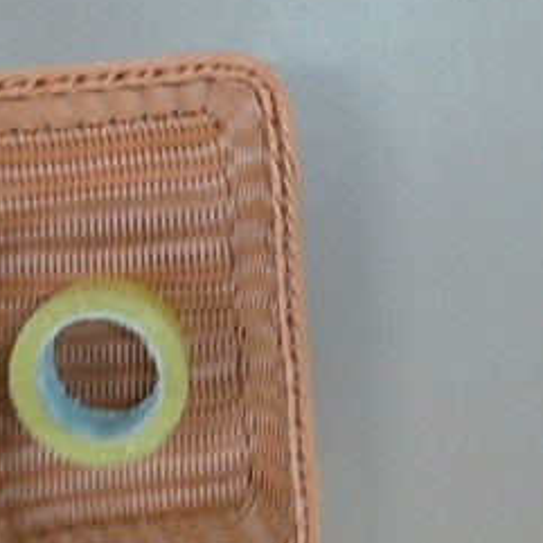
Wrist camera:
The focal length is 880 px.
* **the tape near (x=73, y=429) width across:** 11.0 cm
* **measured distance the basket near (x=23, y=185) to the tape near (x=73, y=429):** 16.0 cm
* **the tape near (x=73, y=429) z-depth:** 55.5 cm
